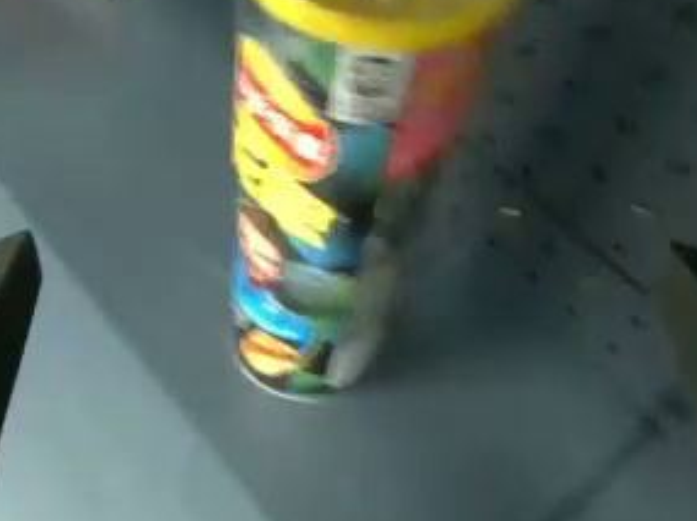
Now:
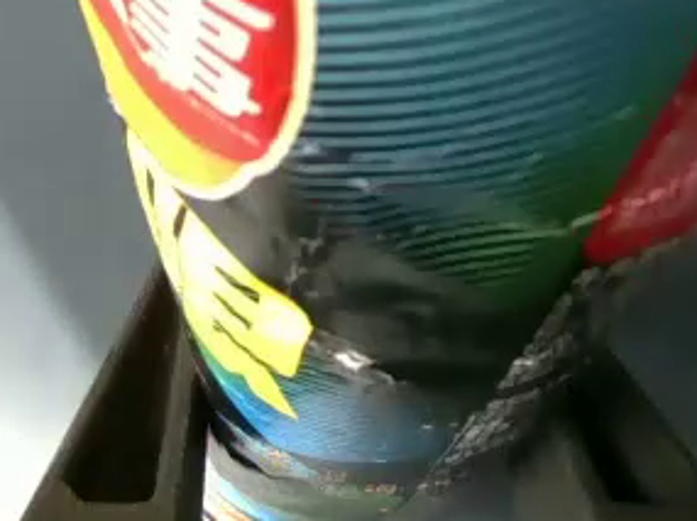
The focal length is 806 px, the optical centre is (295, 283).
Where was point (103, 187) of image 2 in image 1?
[124, 248]
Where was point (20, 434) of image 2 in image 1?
[86, 390]
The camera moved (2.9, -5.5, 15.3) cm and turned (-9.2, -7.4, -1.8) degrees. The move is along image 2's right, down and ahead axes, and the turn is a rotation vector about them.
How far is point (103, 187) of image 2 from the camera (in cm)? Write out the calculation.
In image 1: (124, 248)
Lens distortion: small
With the camera's turn undone = (124, 248) rotated by (9.2, 7.4, 1.8) degrees = (232, 114)
Shift in x = 232 − 103 = 129 px
Pixels from centre = 232 − 295 = -63 px
Depth = (focal length × move right − pixels from centre × move ahead) / shift = (806 × 2.9 − (-63) × 15.3) / 129 = (2337.4 − (-963.9)) / 129 = 3301.3 / 129 = 25.6 cm
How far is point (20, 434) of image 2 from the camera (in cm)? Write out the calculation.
In image 1: (86, 390)
Lens distortion: small
With the camera's turn undone = (86, 390) rotated by (9.2, 7.4, 1.8) degrees = (194, 254)
Shift in y = 254 − 434 = -180 px
Pixels from centre = 254 − 283 = -29 px
Depth = (focal length × move down − pixels from centre × move ahead) / shift = (806 × (-5.5) − (-29) × 15.3) / (-180) = (-4433 − (-443.7)) / (-180) = -3989.3 / (-180) = 22.2 cm
